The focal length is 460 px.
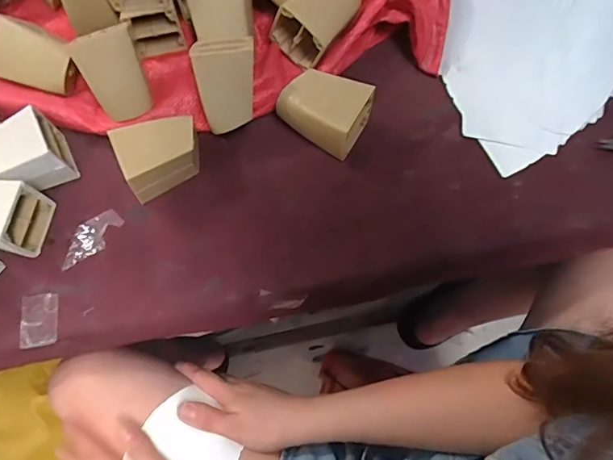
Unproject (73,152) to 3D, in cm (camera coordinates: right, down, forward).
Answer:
(-23.2, -7.7, 44.4)

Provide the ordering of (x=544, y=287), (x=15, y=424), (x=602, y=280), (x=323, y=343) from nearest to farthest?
(x=602, y=280)
(x=544, y=287)
(x=15, y=424)
(x=323, y=343)

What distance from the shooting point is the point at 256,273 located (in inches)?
16.53

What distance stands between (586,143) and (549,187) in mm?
57

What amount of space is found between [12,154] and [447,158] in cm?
40.1

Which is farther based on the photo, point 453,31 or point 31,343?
point 453,31

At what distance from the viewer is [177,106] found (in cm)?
44.0

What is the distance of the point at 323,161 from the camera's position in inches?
17.80

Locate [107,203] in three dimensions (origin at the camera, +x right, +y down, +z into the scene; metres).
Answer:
(-0.193, -0.025, 0.434)

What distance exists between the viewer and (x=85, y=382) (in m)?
0.425

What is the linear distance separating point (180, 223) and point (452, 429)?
29.1 cm

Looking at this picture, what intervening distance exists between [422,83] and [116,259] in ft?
1.128

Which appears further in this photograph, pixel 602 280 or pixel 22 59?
pixel 602 280

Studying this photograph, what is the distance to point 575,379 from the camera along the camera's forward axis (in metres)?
0.272

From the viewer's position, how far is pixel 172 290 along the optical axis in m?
0.415

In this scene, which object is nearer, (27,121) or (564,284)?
(27,121)

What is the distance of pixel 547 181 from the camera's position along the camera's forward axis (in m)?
0.460

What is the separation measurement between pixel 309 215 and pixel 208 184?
0.102m

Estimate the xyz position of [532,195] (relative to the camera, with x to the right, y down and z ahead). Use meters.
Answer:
(0.212, -0.032, 0.455)

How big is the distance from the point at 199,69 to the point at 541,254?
1.230ft

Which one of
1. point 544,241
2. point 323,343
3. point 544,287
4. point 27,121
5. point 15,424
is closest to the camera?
point 27,121

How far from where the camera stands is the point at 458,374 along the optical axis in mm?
386

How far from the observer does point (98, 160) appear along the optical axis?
0.444 meters
